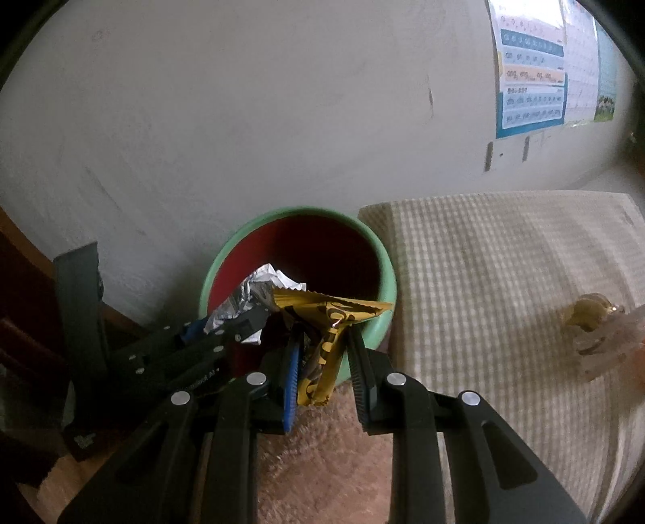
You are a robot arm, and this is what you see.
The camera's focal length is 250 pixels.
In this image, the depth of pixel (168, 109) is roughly 24.9 cm.
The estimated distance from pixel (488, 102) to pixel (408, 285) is 47.0 cm.
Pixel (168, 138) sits 28.3 cm from the camera.
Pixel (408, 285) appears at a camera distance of 24.5 cm.
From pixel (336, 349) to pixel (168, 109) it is 37.9 cm.
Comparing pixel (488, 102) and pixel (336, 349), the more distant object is pixel (488, 102).
